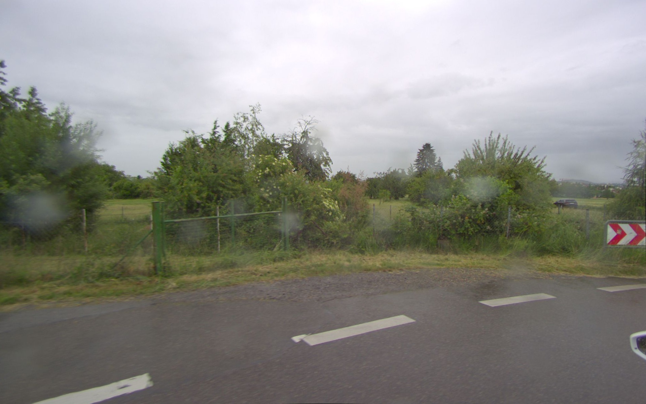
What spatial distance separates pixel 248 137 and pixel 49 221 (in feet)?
37.4

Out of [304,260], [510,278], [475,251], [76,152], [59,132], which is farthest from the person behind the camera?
[76,152]

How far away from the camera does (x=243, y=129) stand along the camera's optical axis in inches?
870

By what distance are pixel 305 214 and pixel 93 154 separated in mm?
9447

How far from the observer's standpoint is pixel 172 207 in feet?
38.2

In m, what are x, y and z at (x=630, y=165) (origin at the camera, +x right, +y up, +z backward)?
(16.87, 2.07, -18.33)

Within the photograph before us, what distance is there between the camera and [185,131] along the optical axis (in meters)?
20.8

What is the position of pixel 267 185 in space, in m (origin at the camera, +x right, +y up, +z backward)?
(-2.73, 0.87, -15.74)

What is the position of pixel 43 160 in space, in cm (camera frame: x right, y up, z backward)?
(-1082, 161, -1271)

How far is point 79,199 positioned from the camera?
517 inches

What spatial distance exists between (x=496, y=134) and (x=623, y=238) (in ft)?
69.0

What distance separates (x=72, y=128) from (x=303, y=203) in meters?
10.6

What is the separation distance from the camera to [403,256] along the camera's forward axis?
8.59 metres

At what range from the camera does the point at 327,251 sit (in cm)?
983

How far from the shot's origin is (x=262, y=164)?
632 inches

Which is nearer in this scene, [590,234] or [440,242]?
[440,242]

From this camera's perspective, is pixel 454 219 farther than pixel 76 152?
No

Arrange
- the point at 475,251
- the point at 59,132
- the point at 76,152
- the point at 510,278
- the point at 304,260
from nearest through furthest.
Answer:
1. the point at 510,278
2. the point at 304,260
3. the point at 475,251
4. the point at 59,132
5. the point at 76,152

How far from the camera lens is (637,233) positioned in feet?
27.0

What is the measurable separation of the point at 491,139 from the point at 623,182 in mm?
8763

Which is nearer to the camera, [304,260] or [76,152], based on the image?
[304,260]

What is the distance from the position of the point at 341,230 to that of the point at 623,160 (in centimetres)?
1833

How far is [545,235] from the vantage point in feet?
30.8
